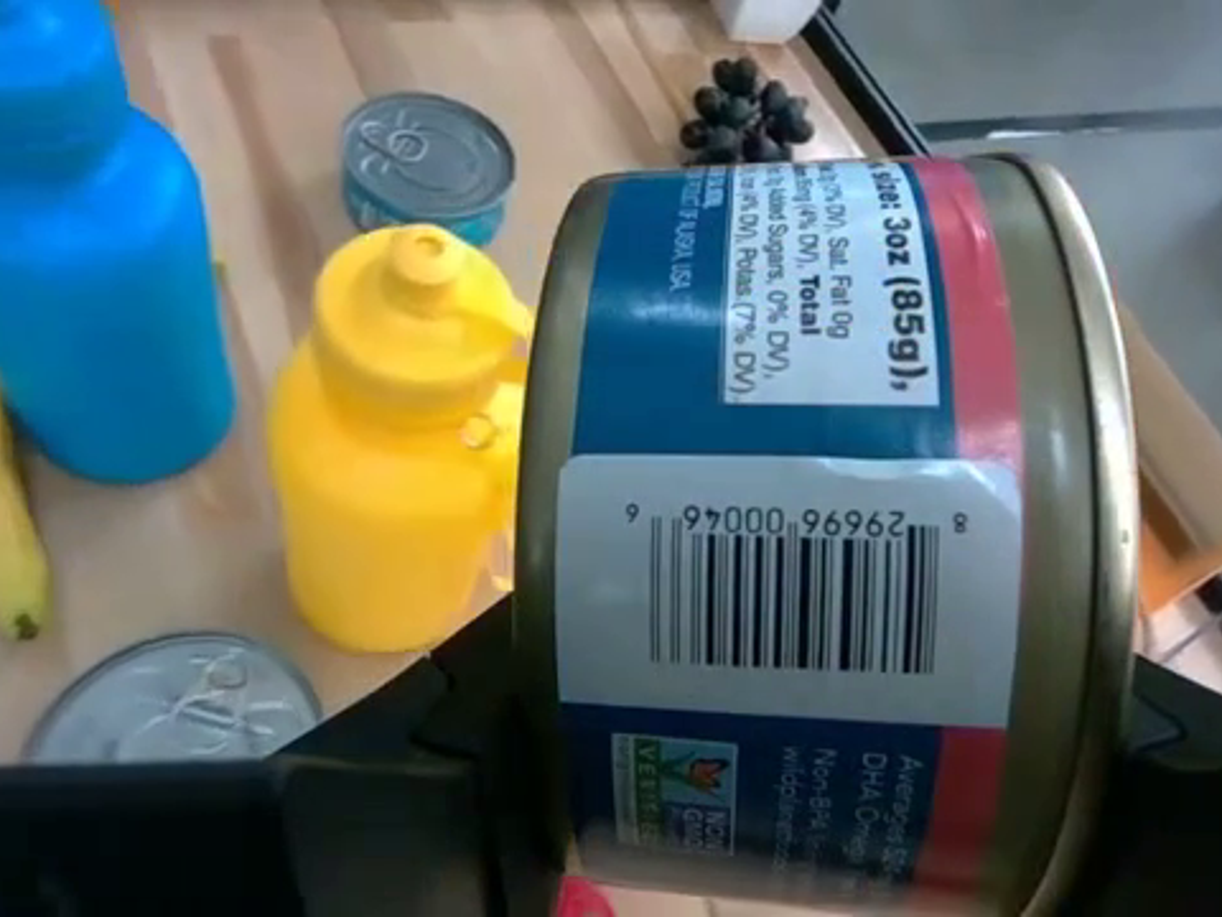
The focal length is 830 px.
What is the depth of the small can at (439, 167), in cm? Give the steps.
Physical size ≈ 8.2 cm
Edge pixels: (342, 155), (513, 177)
Size in pixels = √((513 − 342)² + (177 − 155)²) = 172 px
Distance = focal length × physical size / size in pixels = 830 × 8.2 / 172 = 39.6 cm
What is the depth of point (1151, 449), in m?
0.504
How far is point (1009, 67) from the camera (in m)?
2.570
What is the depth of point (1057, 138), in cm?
244.4
